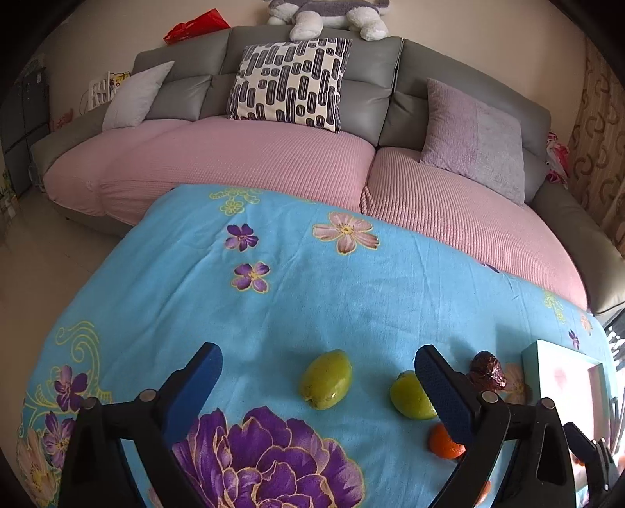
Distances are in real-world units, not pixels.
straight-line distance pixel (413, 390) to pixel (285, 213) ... 0.26 m
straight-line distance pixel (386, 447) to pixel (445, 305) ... 0.18 m
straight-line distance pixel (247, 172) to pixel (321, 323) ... 0.34 m
